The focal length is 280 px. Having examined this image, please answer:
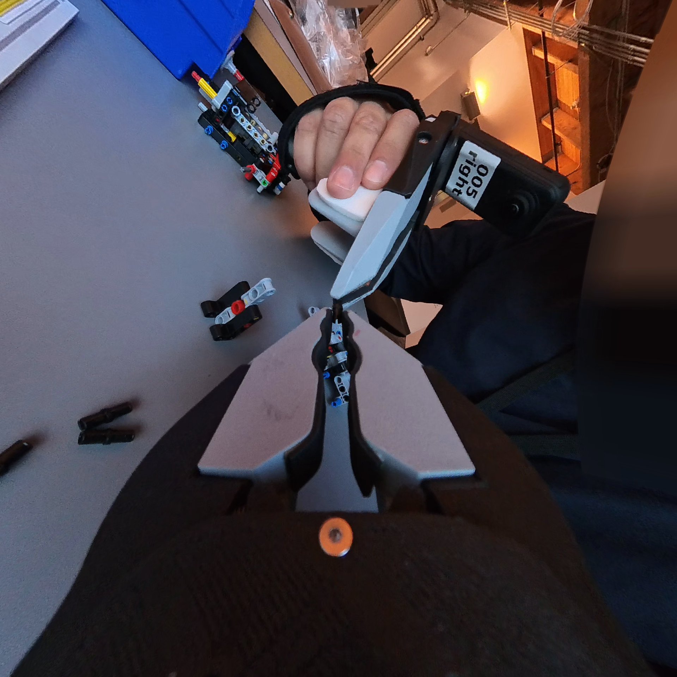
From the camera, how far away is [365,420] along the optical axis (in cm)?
7.6

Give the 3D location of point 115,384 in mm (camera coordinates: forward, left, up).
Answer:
(119, 93, -19)

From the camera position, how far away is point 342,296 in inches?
5.74

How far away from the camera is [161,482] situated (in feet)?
0.20

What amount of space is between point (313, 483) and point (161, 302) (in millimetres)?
141

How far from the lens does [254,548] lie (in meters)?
0.05

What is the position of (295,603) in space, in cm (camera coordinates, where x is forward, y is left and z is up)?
(4.3, 0.6, -4.0)

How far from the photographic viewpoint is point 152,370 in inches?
5.25

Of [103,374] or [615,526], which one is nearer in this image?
[103,374]

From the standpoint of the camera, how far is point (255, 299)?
6.40 inches

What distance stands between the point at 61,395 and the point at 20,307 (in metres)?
0.04

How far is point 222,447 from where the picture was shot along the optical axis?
0.07 m

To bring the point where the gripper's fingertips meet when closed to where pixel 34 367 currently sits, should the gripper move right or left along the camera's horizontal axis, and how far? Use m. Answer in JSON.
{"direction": "left", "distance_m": 0.108}

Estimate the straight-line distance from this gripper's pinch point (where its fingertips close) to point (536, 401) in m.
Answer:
0.23

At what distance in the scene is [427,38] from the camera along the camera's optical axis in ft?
16.18

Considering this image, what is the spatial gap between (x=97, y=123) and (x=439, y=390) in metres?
0.24

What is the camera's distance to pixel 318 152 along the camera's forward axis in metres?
0.20

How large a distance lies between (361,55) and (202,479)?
3.292 ft

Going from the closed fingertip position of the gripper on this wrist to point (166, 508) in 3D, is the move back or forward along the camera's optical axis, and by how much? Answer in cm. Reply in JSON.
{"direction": "back", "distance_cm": 9.5}

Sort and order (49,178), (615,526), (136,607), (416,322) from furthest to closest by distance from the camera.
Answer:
(416,322) → (615,526) → (49,178) → (136,607)

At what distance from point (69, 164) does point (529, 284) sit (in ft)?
1.25

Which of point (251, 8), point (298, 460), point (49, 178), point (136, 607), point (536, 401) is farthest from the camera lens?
point (251, 8)

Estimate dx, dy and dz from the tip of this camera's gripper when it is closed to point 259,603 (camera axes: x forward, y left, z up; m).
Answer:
(-0.110, 0.012, -0.055)

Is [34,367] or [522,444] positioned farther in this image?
[522,444]

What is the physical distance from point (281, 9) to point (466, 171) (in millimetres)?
610

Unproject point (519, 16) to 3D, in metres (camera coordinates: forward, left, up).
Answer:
(3.644, -2.328, 4.137)

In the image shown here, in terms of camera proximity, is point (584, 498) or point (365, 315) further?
point (365, 315)
